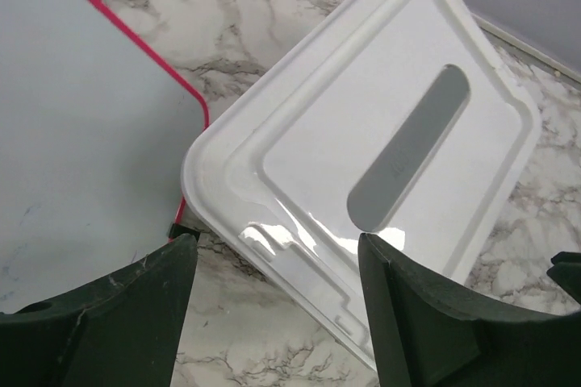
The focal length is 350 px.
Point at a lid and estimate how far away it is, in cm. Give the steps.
Pixel: (374, 141)
Edge pixels: (282, 59), (474, 261)
Size in the image = √((474 − 282)² + (261 − 59)²) = 279 px
Physical size ≈ 20.6 cm
Distance from the camera = focal length × physical size / size in the image = 350 × 20.6 / 279 = 25.8 cm
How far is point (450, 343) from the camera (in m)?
0.066
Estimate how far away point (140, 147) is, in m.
0.250
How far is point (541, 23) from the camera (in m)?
0.564
